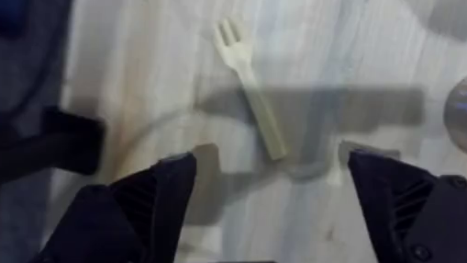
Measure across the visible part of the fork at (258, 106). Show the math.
Actual size ~ 11.4 cm
Edges: (221, 20), (281, 158)
Apparent size = sqrt((281 - 221)**2 + (158 - 20)**2) = 150 px
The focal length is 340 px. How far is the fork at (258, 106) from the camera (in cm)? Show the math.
Depth = focal length * actual size / apparent size = 340 * 11.4 / 150 = 25.8 cm
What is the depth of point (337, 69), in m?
0.25
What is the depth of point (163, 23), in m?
0.26
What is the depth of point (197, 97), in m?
0.26
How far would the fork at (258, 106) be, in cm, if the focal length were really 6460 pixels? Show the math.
Depth = focal length * actual size / apparent size = 6460 * 11.4 / 150 = 491.0 cm
